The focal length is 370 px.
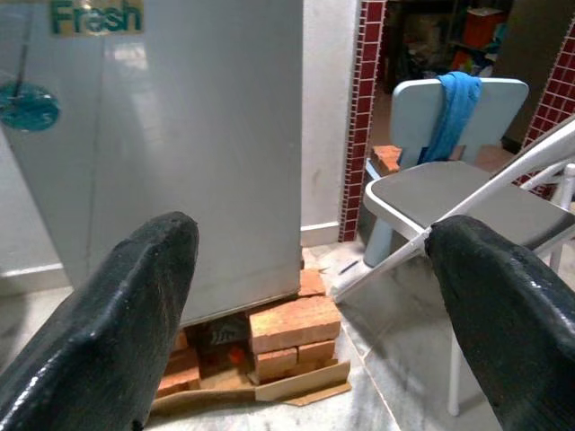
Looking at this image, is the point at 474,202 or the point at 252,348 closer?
the point at 474,202

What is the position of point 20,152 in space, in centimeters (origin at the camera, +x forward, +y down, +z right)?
(51.7, -8.5, -38.0)

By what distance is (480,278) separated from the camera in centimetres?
7.7

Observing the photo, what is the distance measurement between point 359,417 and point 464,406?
0.25 meters

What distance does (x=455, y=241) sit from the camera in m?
0.09

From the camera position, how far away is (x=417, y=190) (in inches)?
35.31

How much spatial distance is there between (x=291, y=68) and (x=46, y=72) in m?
0.35

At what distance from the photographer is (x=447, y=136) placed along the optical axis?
98.3 cm

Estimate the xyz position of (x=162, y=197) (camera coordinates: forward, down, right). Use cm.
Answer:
(62.4, -2.4, -21.3)

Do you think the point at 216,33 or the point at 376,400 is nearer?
the point at 216,33

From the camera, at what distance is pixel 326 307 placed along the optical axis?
2.858 ft

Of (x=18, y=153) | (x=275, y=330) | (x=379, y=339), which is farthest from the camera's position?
(x=379, y=339)

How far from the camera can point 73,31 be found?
461 millimetres

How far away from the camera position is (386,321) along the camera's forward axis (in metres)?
1.06

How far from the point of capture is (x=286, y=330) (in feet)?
2.69

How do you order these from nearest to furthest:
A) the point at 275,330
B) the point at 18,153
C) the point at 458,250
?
the point at 458,250 → the point at 18,153 → the point at 275,330

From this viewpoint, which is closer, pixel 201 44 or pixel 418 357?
pixel 201 44

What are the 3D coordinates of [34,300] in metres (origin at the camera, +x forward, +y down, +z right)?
(1.150, 0.281, -0.799)

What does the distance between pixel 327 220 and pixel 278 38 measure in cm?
82.7

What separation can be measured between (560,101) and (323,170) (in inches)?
40.10

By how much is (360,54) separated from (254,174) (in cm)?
57.8

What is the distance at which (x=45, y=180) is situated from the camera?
0.55 meters

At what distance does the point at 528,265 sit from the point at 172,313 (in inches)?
2.95
